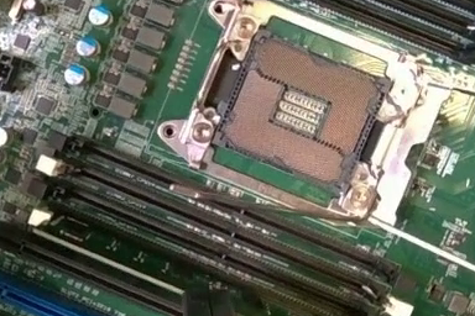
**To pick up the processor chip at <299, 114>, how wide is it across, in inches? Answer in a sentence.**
The width across the processor chip at <299, 114> works out to 2.3 in.

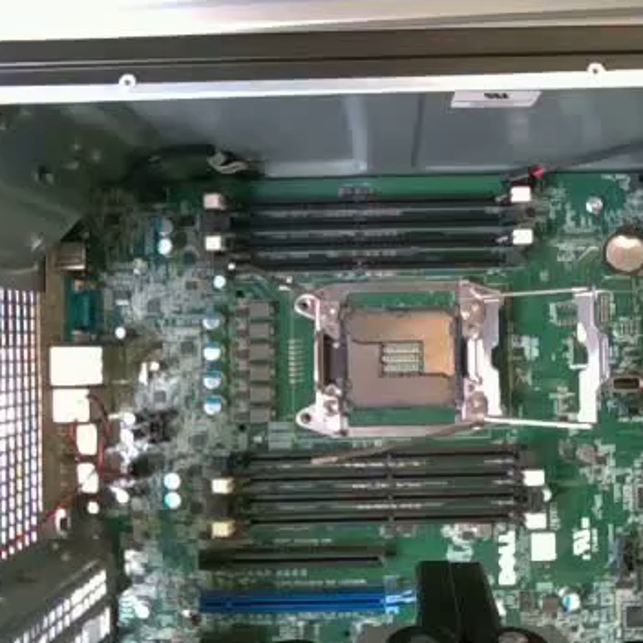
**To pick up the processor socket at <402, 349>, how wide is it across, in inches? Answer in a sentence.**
The width across the processor socket at <402, 349> works out to 3.4 in.

